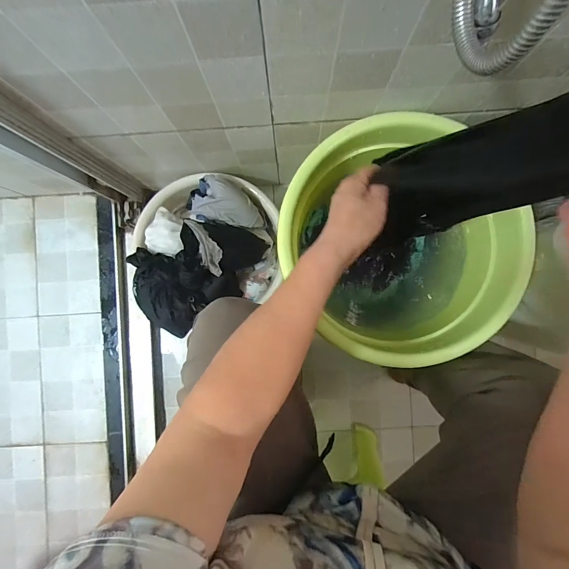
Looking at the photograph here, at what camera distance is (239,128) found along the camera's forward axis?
51.2 cm

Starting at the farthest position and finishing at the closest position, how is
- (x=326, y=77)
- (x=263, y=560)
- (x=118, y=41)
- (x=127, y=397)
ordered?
(x=127, y=397)
(x=326, y=77)
(x=118, y=41)
(x=263, y=560)

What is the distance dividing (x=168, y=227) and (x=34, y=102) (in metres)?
0.26

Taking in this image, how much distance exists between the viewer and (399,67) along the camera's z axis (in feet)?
1.27

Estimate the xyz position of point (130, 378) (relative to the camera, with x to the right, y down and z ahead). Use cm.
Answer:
(-35.1, 21.5, 75.2)

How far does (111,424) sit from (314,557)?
0.68 m

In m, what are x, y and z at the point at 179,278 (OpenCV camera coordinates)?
(-0.194, -0.011, 0.608)

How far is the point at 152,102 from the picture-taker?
0.43 metres

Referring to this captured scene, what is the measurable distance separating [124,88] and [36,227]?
55.7cm

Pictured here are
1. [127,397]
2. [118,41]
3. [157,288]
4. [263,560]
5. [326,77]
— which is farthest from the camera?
[127,397]

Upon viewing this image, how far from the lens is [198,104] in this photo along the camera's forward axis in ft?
1.46

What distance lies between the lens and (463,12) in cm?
23.3

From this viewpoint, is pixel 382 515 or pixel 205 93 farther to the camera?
pixel 205 93

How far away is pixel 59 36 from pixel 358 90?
335mm

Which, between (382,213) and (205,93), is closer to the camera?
(382,213)

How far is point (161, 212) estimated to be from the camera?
65.4 cm

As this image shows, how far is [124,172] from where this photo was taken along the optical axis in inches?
25.33

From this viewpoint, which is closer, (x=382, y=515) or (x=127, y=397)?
(x=382, y=515)

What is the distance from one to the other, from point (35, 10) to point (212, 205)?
0.35 m

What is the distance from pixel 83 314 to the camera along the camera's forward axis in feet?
2.52

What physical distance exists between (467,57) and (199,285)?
523 millimetres

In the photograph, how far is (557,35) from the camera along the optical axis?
0.36 m

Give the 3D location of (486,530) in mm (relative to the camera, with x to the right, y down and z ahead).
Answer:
(219, 267, 356)
